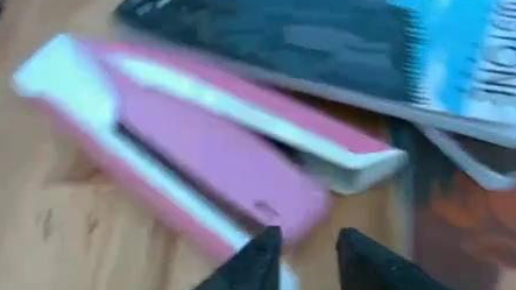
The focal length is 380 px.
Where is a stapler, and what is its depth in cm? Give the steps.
Position in the image: (171, 121)
Edge pixels: (161, 218), (229, 75)
Size in pixels = sqrt((229 - 161)^2 + (218 - 75)^2) = 158 px
Actual size ≈ 7.8 cm
Depth = focal length * actual size / size in pixels = 380 * 7.8 / 158 = 18.8 cm
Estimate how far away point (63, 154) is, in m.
0.19
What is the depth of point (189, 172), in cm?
16.7
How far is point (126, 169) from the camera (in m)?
0.17
